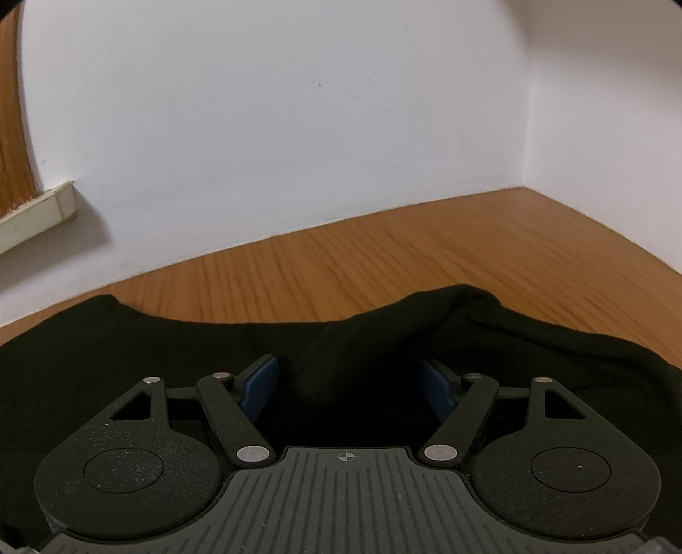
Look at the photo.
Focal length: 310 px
(1) Which is farther from the spot the photo was taken from, the surface at [154, 161] or the surface at [406, 111]?
A: the surface at [154, 161] B: the surface at [406, 111]
Solution: B: the surface at [406, 111]
(2) Which is closer to the camera if you compare the surface at [410, 87] and the surface at [570, 281]?
A: the surface at [410, 87] B: the surface at [570, 281]
Solution: B: the surface at [570, 281]
(3) So how far away from us is the brown wooden worktop at [426, 264] in this picture?
A: 0.122m B: 0.263m
Solution: B: 0.263m
(4) Find the depth of the surface at [343, 170].
A: 1.031m B: 0.325m C: 0.579m
Solution: B: 0.325m
(5) How far does the surface at [363, 101] lie from the point of view of this shot?
A: 0.066m B: 0.178m C: 0.109m D: 0.292m
Solution: D: 0.292m
(6) how far between the surface at [406, 111] and the brown wooden worktop at [426, 264]
A: 0.020m B: 0.086m C: 0.041m D: 0.181m
Solution: D: 0.181m
(7) Distance of the surface at [468, 398] from the lens?
A: 0.324m B: 0.080m C: 0.161m D: 0.040m
Solution: B: 0.080m
